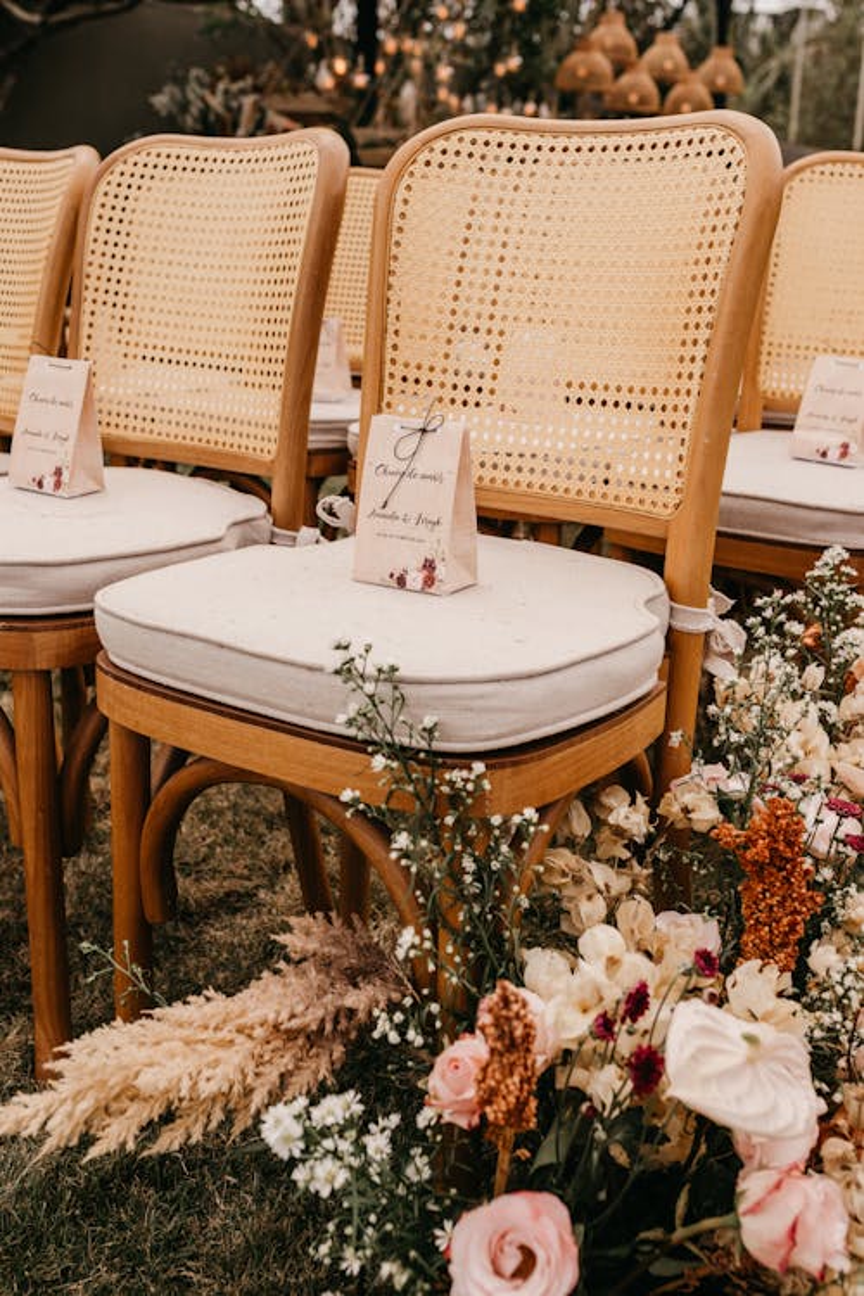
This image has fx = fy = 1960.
(1) Say the depth of the chair backrest frame at (716, 337). Roughly is fine. Reply in plain English.
Solution: Approximately 154 cm.
(2) Depth to the point at (733, 1086), please. Roughly is fine. Reply in plain English.
Solution: It's 108 cm away.
(3) Depth to the wooden chair at (553, 424), please. Roughly is fine. Reply in plain English.
Solution: Looks like 166 cm.
(4) From the camera's point of view, which is nearer: the wooden chair armless frame at (173, 413) or the baby's breath sprig at (439, 835)? Reply in plain English.
Solution: the baby's breath sprig
(5) Distance of the baby's breath sprig at (439, 835) relative to the wooden chair at (553, 424)? Roughly is fine. Reply in plain English.
Solution: Best guess: 48 cm.
(6) Please report the distance between the lens and the white seat cushion at (439, 645). Roughly is fine. Reply in plain English.
Solution: It's roughly 134 cm from the lens.
(7) Which one is less deep in the scene, the point at (178, 660) or the point at (595, 367)? Reply in plain English.
Solution: The point at (178, 660) is nearer the lens.
